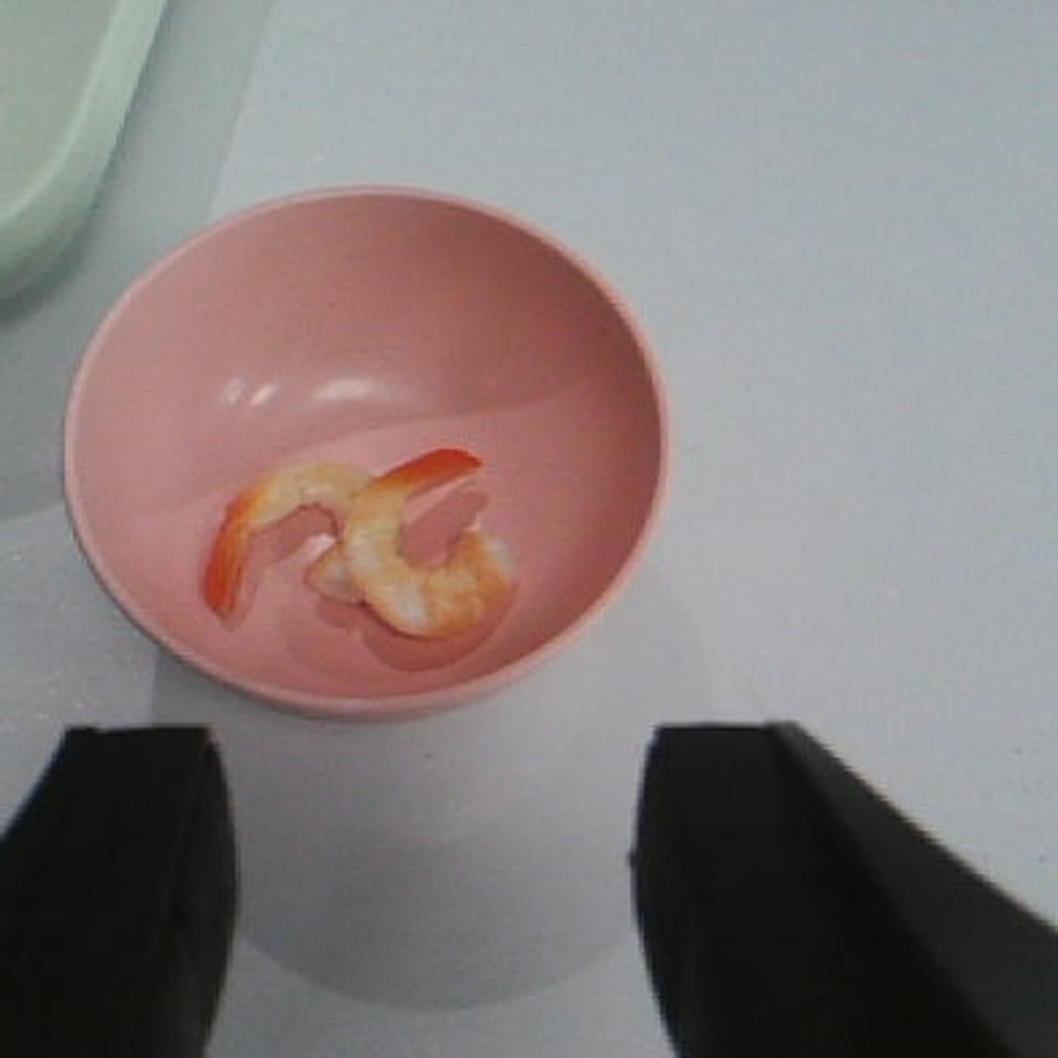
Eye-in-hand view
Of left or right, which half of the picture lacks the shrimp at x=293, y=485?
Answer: Right
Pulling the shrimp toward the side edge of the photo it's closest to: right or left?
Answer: Left
